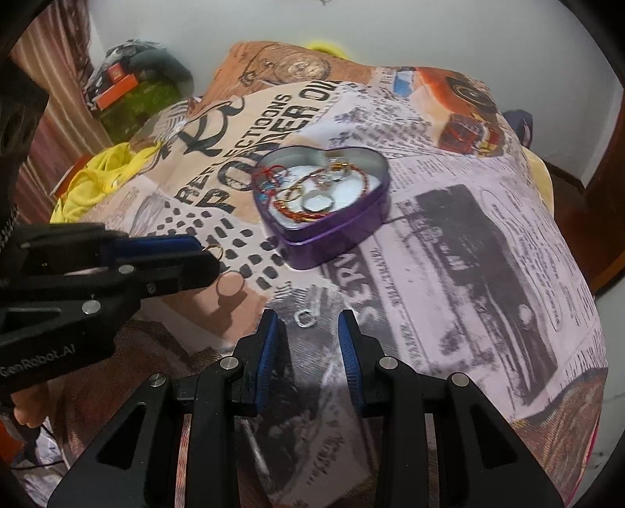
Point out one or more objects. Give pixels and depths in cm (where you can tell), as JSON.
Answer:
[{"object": "printed cloth", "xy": [469, 235], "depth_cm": 14.3}, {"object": "purple heart-shaped tin", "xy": [352, 231], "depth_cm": 14.5}, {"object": "small silver ring", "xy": [306, 317]}]

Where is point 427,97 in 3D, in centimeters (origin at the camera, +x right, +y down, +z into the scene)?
(26.2, -34.5, 38.2)

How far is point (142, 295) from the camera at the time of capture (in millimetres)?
83

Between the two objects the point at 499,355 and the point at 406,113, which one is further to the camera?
the point at 406,113

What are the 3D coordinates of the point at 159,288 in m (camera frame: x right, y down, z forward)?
(-0.062, 0.013, 0.089)

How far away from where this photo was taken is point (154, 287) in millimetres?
87

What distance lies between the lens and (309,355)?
117 mm

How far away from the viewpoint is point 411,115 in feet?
0.84

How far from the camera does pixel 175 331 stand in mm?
128

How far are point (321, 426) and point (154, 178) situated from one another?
0.25m

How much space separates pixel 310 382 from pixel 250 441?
0.04 m

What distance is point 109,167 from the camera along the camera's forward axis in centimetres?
44.0

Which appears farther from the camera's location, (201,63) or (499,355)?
(201,63)

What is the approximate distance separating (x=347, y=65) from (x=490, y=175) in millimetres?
587

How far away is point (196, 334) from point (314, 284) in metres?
0.08

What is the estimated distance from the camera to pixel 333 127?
22.2 centimetres

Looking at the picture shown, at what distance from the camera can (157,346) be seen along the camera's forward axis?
0.393ft

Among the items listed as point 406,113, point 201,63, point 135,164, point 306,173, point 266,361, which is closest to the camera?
point 266,361
